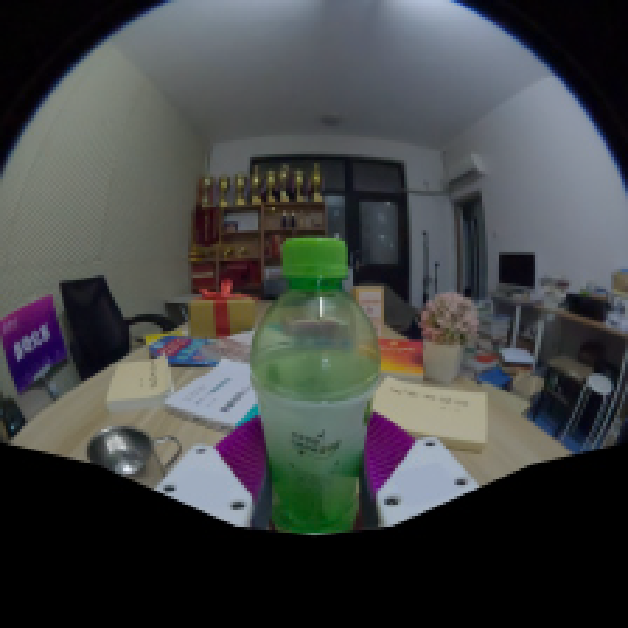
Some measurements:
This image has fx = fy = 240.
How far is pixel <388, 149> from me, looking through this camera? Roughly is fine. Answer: 303 centimeters
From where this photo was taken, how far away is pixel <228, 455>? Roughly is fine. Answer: 9 centimeters
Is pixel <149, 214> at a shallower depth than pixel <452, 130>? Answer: yes
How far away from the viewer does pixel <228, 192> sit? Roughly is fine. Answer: 285 centimeters
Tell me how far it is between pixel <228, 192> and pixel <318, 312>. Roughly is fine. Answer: 341 centimeters
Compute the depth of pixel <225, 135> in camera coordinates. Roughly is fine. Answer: 258 centimeters
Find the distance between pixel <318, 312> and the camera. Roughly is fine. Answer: 9 centimeters
